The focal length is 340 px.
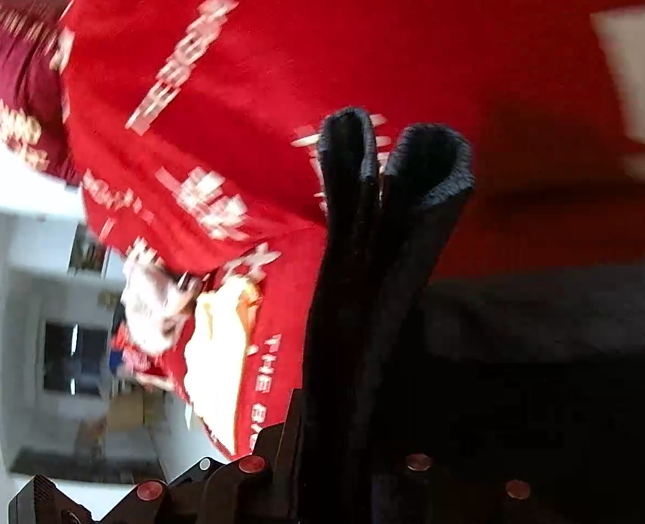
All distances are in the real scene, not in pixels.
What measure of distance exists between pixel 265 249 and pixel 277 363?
285 millimetres

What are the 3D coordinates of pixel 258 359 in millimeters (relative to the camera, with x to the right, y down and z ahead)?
(-118, 176, 592)

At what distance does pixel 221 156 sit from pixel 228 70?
0.510ft

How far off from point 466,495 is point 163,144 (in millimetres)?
589

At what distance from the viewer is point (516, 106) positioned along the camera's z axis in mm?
203

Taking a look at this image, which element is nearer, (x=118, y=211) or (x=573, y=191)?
(x=573, y=191)

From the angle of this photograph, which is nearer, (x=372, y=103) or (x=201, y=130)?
(x=372, y=103)

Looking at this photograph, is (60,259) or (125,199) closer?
(125,199)

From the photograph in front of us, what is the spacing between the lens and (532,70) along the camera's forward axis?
17.4 cm

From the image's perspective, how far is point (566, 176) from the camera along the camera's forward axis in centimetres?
21.8

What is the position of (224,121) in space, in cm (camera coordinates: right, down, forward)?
(-13.5, -20.0, 42.9)

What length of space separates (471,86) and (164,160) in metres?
0.513

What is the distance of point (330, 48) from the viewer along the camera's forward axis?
0.259m

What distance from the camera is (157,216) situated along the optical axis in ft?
2.676

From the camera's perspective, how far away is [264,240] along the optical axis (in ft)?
2.204

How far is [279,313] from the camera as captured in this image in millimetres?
582

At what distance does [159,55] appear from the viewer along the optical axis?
1.175 feet
